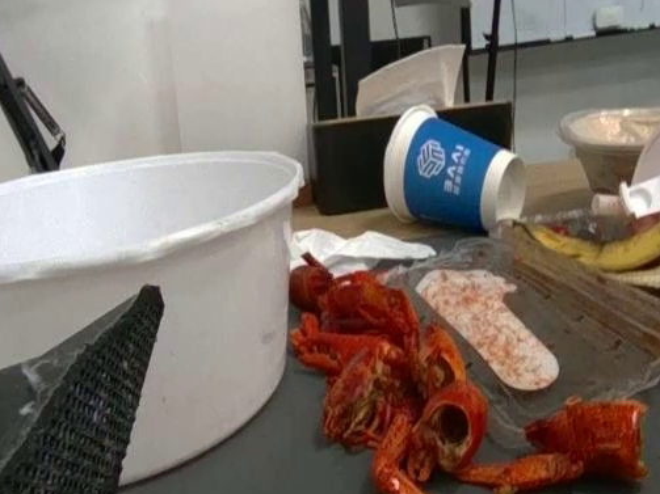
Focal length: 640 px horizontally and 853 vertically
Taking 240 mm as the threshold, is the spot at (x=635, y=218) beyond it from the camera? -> Yes.
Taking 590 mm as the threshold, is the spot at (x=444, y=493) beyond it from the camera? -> No.
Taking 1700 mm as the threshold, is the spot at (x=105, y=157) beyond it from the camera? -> No.
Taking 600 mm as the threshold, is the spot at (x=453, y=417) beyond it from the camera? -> No.
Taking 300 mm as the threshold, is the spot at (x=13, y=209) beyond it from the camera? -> Yes.
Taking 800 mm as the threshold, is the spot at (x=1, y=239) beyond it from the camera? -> No.
